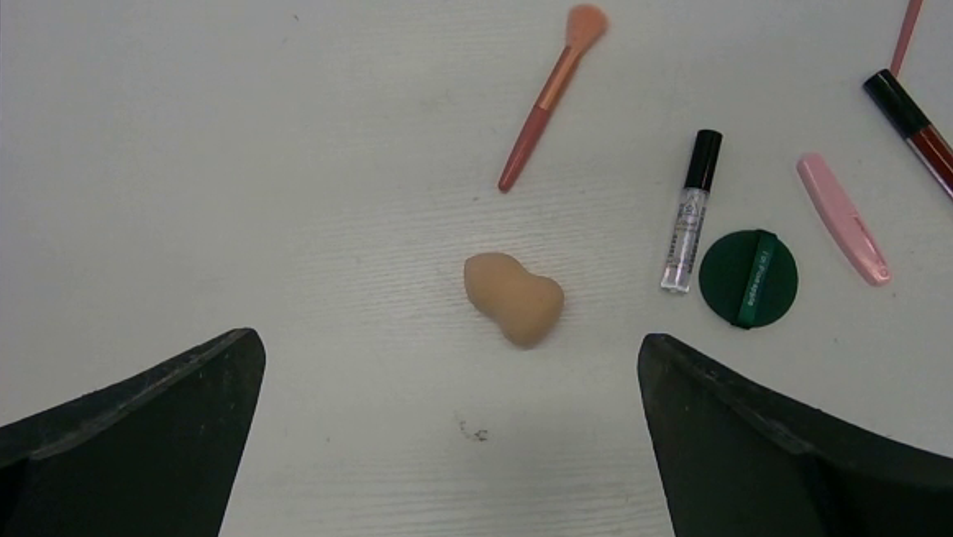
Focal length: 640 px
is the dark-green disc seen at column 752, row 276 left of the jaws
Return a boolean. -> False
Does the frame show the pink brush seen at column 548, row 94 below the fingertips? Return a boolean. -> False
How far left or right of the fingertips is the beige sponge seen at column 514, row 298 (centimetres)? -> 2.5 to the right
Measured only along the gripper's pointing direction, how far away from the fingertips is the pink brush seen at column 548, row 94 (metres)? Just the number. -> 0.221
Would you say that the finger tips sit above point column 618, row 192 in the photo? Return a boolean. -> False
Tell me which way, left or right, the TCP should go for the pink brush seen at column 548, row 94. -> right
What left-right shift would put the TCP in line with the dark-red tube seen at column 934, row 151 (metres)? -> 0.249 to the right
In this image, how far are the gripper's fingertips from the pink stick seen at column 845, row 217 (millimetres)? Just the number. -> 283
